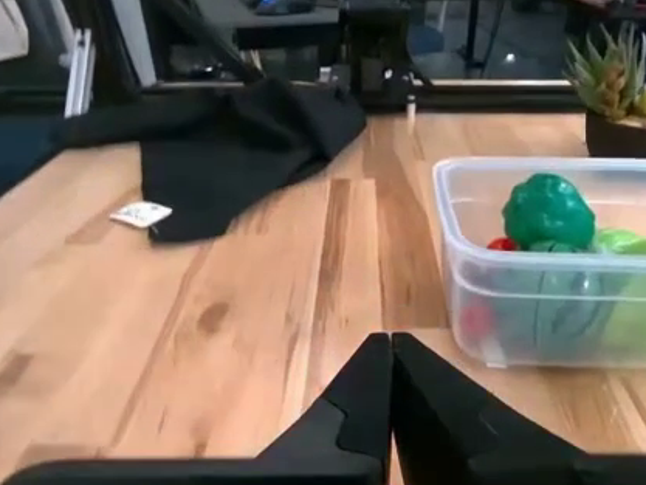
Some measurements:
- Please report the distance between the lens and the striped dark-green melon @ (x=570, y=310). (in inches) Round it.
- around 10 in
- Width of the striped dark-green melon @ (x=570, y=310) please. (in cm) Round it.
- around 5 cm
